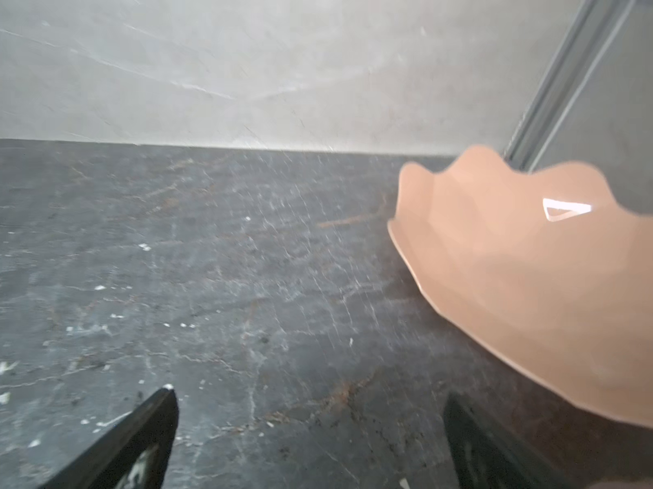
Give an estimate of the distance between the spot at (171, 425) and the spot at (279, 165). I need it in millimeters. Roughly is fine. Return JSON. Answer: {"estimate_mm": 354}
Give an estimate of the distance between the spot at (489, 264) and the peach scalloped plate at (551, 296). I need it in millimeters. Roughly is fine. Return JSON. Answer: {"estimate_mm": 52}
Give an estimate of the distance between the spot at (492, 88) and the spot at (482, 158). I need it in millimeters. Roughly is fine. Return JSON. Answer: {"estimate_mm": 185}
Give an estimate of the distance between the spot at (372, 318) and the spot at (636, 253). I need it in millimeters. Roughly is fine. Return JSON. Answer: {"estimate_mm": 232}
